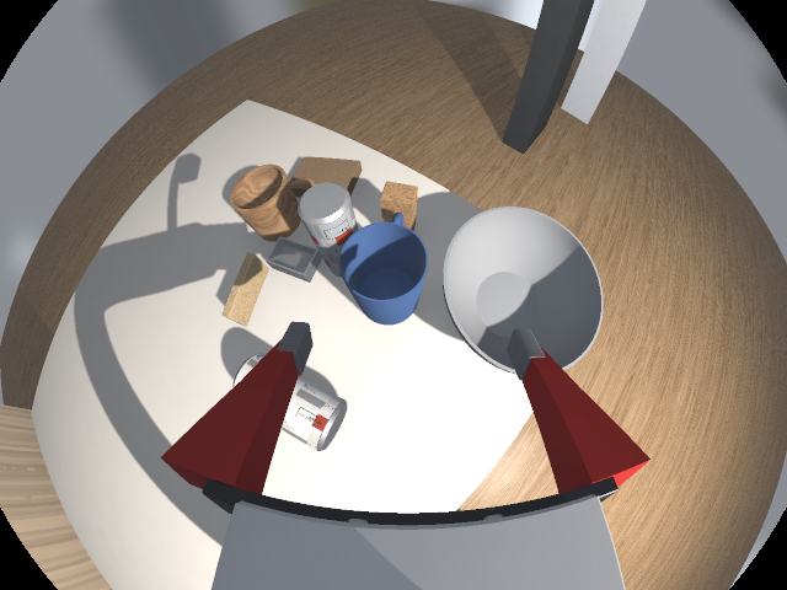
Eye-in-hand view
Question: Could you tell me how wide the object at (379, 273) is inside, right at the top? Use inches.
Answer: 3

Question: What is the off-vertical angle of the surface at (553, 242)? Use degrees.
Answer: 24

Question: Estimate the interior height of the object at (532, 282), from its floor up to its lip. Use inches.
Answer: 3

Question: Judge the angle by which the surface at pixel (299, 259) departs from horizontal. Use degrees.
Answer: 0

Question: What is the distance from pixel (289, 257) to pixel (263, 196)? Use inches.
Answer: 5

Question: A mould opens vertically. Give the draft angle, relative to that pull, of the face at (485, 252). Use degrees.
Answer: 44

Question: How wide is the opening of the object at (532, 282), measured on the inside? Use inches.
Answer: 8

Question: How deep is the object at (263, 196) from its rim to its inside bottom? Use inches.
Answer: 3

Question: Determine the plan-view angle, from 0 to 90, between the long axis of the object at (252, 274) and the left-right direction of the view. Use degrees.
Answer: 75

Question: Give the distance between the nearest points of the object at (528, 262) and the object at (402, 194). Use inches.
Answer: 2

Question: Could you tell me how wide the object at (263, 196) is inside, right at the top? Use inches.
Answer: 3

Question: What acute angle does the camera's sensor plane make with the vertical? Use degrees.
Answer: 71

